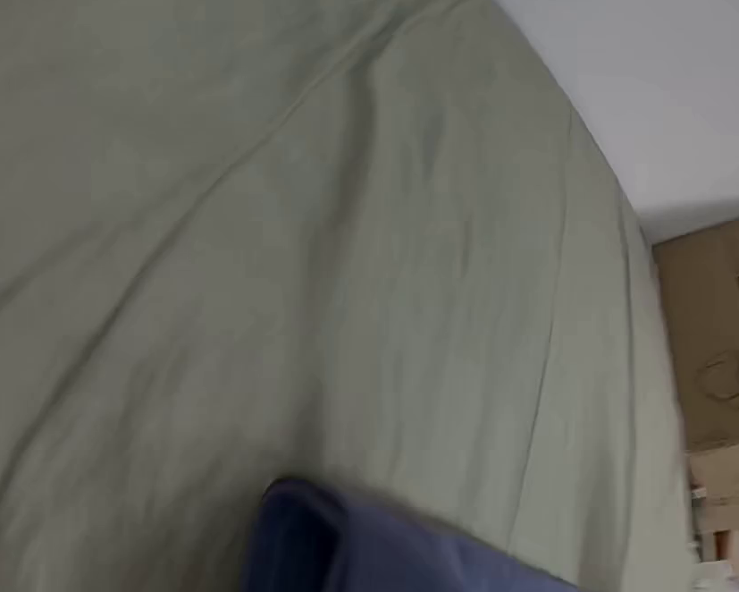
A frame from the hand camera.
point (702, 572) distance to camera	73.8 cm
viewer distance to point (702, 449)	81.4 cm
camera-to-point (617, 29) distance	87.4 cm
